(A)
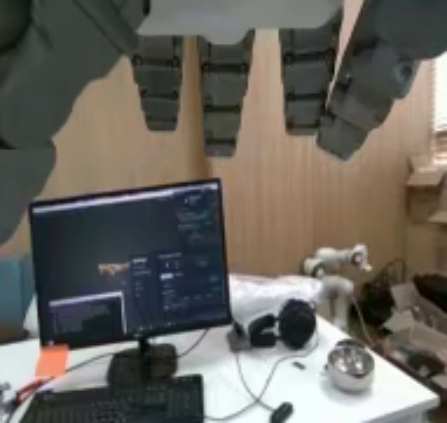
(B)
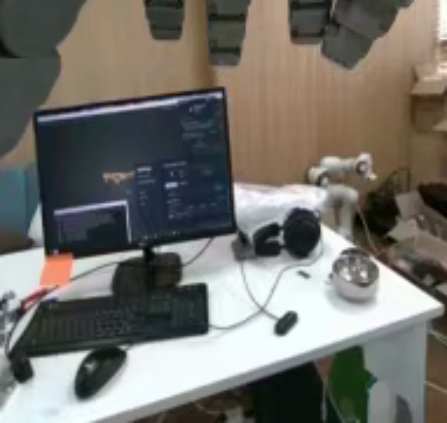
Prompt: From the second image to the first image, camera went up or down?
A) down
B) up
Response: B) up

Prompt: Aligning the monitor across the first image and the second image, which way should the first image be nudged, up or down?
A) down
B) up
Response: B) up

